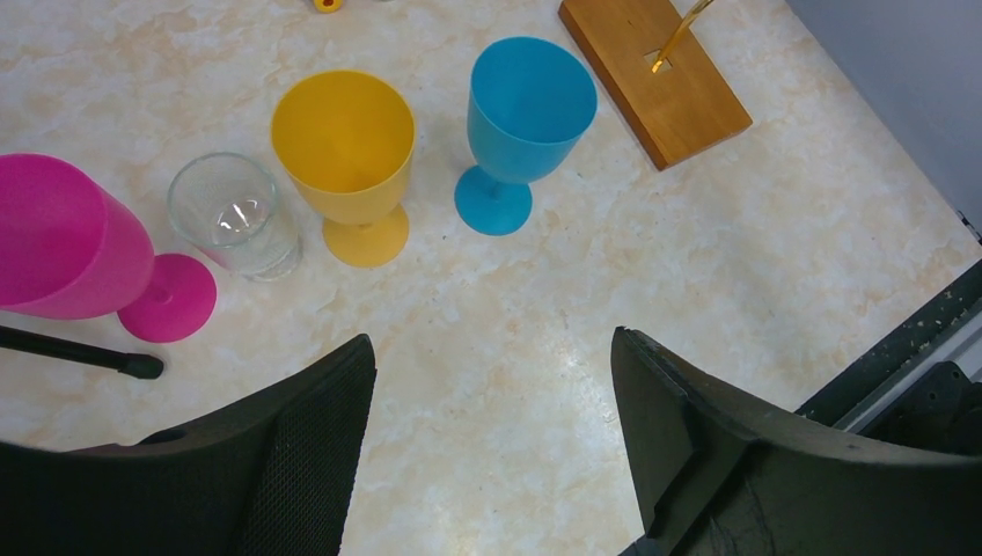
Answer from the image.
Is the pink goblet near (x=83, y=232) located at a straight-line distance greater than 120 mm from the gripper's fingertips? yep
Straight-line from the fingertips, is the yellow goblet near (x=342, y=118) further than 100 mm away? yep
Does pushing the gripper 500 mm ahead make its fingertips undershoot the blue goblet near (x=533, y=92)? nope
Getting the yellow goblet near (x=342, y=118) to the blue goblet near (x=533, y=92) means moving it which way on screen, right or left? right
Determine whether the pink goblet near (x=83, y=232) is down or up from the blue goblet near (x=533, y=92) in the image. down
